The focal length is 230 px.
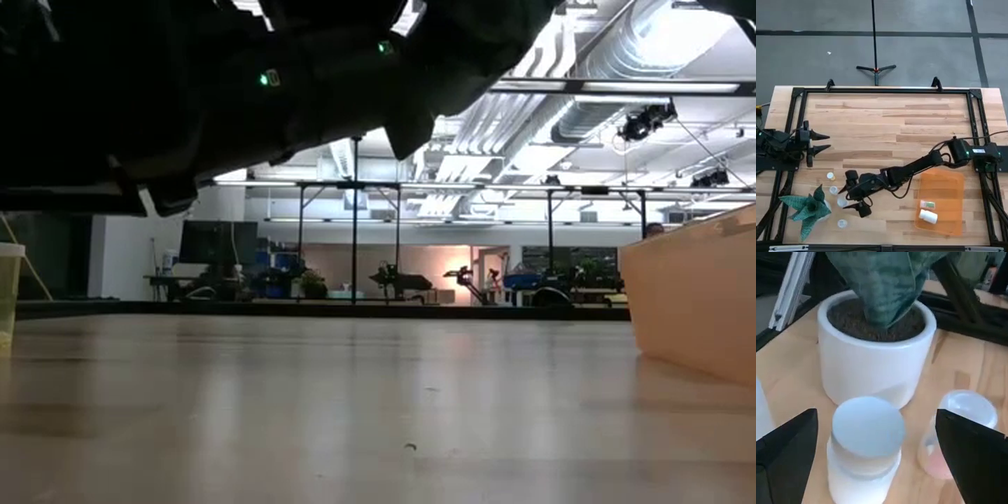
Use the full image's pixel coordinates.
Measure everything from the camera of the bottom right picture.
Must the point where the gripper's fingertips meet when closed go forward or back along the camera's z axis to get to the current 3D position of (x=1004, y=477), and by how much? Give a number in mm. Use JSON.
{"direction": "back", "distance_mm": 43}

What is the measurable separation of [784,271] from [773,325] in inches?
6.38

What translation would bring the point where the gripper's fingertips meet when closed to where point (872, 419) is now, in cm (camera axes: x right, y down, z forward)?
(-0.4, 0.1, 0.0)

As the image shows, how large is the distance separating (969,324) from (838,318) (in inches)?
8.01

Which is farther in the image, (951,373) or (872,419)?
(951,373)

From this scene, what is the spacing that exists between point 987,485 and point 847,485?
6.7 centimetres

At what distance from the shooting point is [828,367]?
7.07 inches

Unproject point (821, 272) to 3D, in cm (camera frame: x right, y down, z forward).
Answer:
(-8.8, -15.3, 32.0)

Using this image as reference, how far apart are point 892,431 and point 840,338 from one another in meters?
0.08

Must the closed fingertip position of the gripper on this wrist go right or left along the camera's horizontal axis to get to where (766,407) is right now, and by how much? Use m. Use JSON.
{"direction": "left", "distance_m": 0.075}

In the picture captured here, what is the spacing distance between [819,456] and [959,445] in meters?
0.11

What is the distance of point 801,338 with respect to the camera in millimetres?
266

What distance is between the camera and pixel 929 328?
17.3cm

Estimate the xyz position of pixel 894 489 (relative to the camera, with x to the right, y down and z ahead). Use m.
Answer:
(0.008, 0.076, 0.154)

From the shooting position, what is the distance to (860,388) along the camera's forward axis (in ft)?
0.58

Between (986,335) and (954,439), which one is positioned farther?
(986,335)

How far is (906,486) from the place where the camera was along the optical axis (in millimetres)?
157

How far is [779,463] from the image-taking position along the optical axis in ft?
0.20

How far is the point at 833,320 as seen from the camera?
0.17 metres

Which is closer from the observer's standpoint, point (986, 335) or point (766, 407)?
point (766, 407)

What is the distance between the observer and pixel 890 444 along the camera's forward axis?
102mm

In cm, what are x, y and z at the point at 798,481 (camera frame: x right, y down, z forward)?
(-3.0, 3.7, 7.8)

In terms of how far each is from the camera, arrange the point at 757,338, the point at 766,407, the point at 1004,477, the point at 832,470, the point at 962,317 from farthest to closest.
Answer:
the point at 962,317, the point at 757,338, the point at 766,407, the point at 832,470, the point at 1004,477

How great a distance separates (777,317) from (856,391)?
177mm

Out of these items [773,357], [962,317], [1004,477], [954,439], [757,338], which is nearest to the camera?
[1004,477]

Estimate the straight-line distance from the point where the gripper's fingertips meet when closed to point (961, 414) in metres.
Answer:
0.05

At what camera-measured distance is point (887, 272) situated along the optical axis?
0.423 feet
